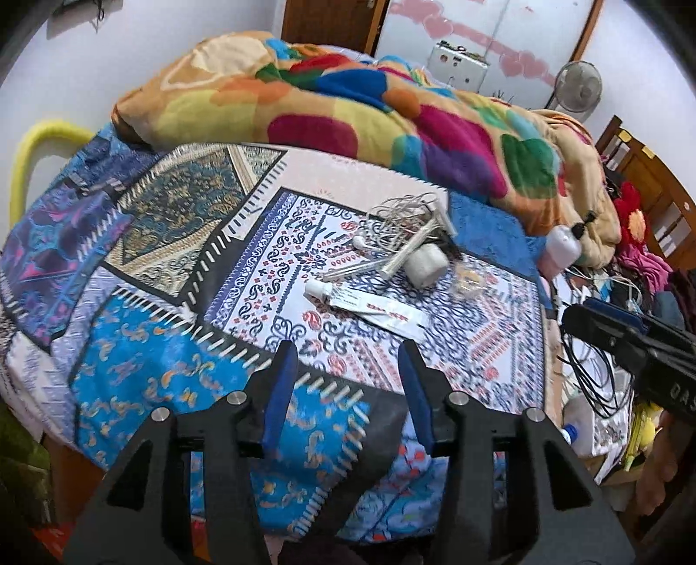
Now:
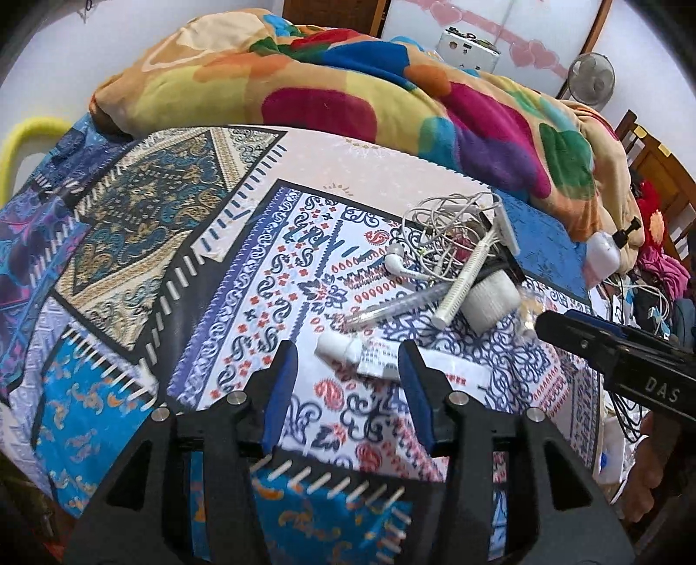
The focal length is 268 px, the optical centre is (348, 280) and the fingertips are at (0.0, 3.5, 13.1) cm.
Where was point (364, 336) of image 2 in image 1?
[336, 285]
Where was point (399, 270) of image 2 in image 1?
[362, 246]
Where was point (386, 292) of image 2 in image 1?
[353, 260]
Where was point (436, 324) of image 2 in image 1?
[387, 281]
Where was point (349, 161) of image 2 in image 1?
[333, 173]
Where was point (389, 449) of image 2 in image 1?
[351, 360]
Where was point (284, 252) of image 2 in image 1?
[285, 234]
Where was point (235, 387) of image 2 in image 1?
[250, 317]
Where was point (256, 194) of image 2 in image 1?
[266, 197]
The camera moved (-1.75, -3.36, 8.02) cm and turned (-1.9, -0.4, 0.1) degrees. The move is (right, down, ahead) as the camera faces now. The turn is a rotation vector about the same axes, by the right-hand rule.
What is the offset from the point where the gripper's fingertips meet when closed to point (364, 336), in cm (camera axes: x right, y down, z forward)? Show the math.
Match in image 1: (336, 285)
Lens distortion: small
Without the rotation = (336, 285) rotated by (1.9, 0.4, -0.1) degrees = (338, 276)
Shift in y = 276 − 336 = -60 px
Pixels from centre = 276 − 280 = -4 px
Depth = (focal length × move down − pixels from centre × move ahead) / shift = (268 × (-3.36) − (-4) × 8.02) / (-60) = (-900.48 − (-32.08)) / (-60) = -868.4 / (-60) = 14.5 cm
Right of the camera = (x − centre x) × depth / focal length = (364 − 348) × 14.5 / 268 = 0.9 cm
Down from the camera = (y − centre y) × depth / focal length = (336 − 280) × 14.5 / 268 = 3.0 cm
From the fingertips = (right, down, depth) − fingertips = (0.9, 3.0, 14.5) − (0.0, 3.5, 13.1) = (0.9, -0.5, 1.4) cm
Between the fingers? maybe
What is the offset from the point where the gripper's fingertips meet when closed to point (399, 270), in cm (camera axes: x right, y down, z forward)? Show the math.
Match in image 1: (362, 246)
Lens distortion: small
Without the rotation = (362, 246) rotated by (1.9, 0.4, -0.1) degrees = (364, 237)
Shift in x = 364 − 399 = -35 px
Pixels from centre = 364 − 348 = 16 px
Depth = (focal length × move right − pixels from centre × move ahead) / shift = (268 × (-1.75) − 16 × 8.02) / (-35) = (-469 − 128.32) / (-35) = -597.32 / (-35) = 17.1 cm
Right of the camera = (x − centre x) × depth / focal length = (399 − 348) × 17.1 / 268 = 3.3 cm
Down from the camera = (y − centre y) × depth / focal length = (270 − 280) × 17.1 / 268 = -0.6 cm
From the fingertips = (right, down, depth) − fingertips = (3.3, -0.6, 17.1) − (0.0, 3.5, 13.1) = (3.3, -4.1, 4.0) cm
Between the fingers? no
